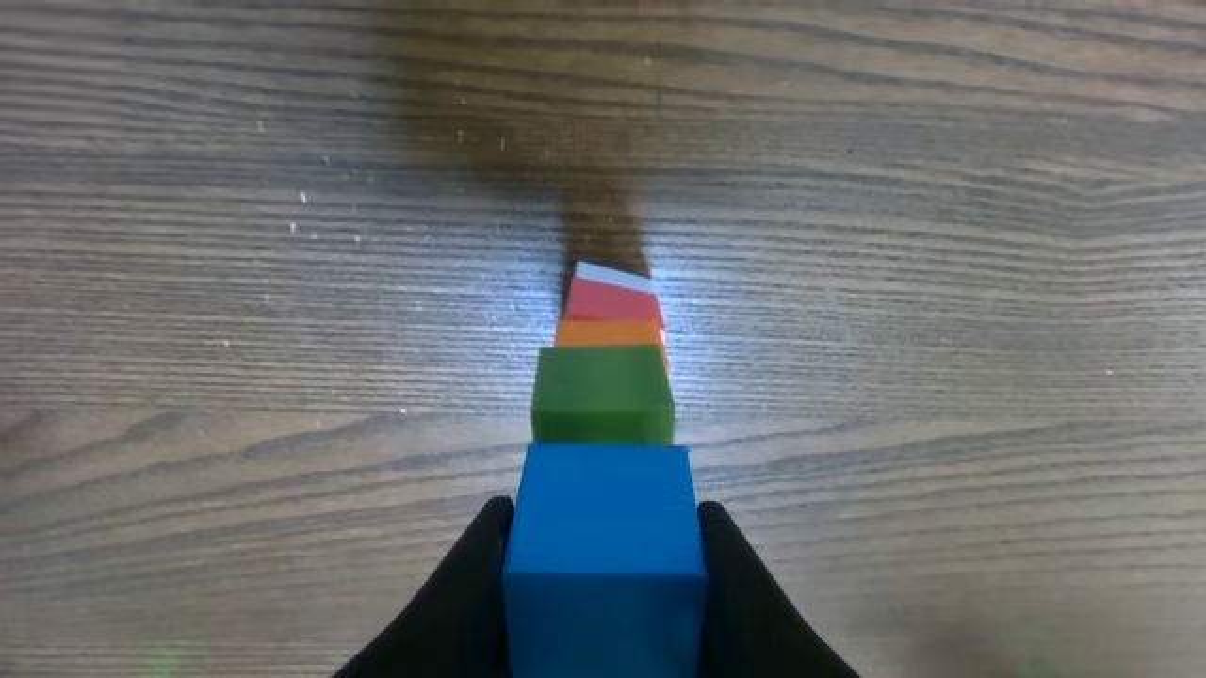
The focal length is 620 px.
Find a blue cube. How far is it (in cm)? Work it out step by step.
Location: (605, 575)
Edges: (505, 561), (703, 561)
Apparent size = 703 − 505 = 198 px
Physical size ≈ 2.6 cm
Depth = focal length × physical size / apparent size = 620 × 2.6 / 198 = 8.1 cm
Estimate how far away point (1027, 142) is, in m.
0.194
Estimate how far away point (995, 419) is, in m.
0.234
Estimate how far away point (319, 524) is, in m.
0.246
